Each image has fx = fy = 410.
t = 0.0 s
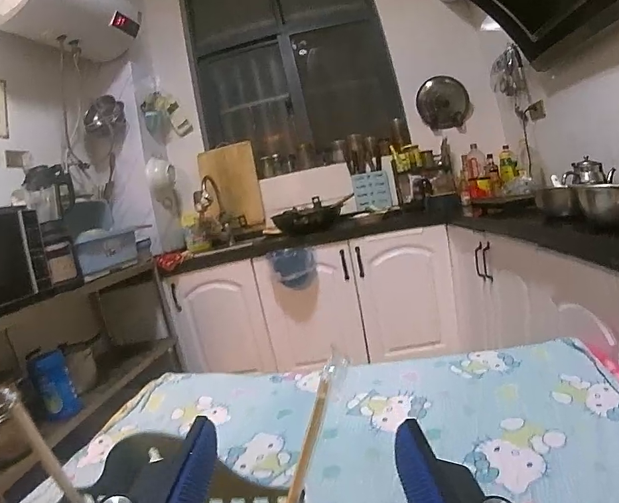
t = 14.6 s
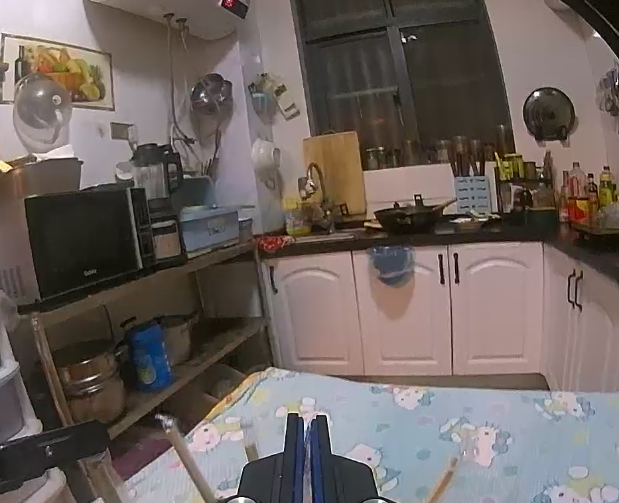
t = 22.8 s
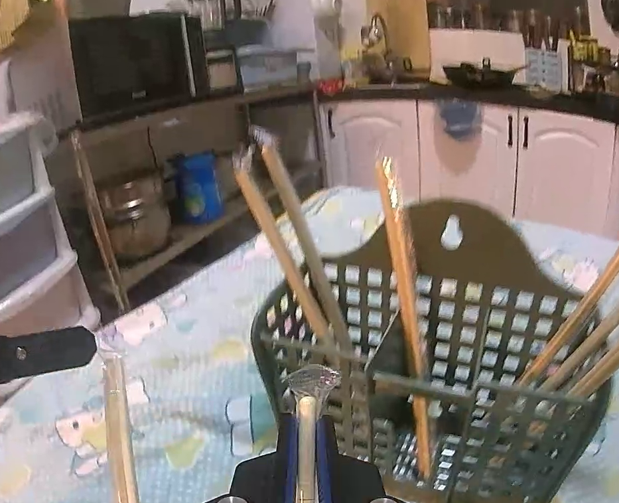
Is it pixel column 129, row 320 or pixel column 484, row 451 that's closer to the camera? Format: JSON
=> {"estimate": "pixel column 484, row 451"}
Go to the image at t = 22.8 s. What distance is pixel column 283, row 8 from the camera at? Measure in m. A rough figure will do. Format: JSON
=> {"estimate_m": 1.8}
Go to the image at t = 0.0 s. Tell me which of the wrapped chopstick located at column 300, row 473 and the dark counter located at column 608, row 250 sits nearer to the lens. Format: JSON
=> {"estimate": "wrapped chopstick"}
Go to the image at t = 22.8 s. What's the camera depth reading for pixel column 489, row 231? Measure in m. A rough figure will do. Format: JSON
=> {"estimate_m": 0.2}
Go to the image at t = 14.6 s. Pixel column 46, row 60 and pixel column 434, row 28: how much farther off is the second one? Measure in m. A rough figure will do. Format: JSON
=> {"estimate_m": 0.9}
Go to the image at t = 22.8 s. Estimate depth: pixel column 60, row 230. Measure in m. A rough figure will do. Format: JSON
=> {"estimate_m": 0.8}
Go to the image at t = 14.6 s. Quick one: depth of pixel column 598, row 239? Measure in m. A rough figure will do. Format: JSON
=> {"estimate_m": 1.0}
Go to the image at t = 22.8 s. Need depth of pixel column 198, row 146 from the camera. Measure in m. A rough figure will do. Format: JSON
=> {"estimate_m": 1.6}
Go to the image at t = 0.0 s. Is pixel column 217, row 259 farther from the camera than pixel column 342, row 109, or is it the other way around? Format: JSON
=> {"estimate": "pixel column 342, row 109"}
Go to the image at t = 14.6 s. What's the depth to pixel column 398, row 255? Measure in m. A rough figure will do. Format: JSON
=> {"estimate_m": 1.7}
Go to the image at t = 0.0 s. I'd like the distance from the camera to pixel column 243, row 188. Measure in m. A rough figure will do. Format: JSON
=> {"estimate_m": 2.2}
